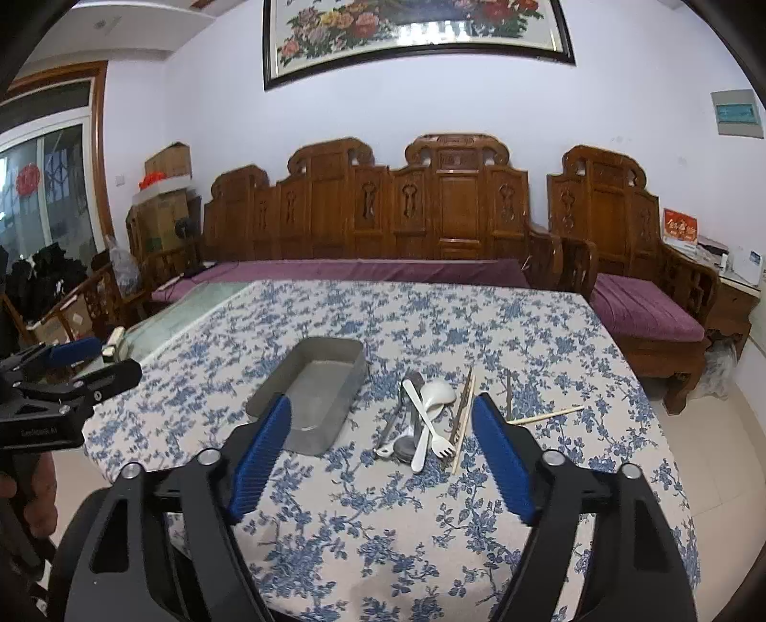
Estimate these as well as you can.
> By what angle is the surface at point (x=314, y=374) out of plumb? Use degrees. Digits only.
88
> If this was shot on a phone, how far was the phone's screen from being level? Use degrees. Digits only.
64
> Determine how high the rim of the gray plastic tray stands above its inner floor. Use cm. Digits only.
4.9
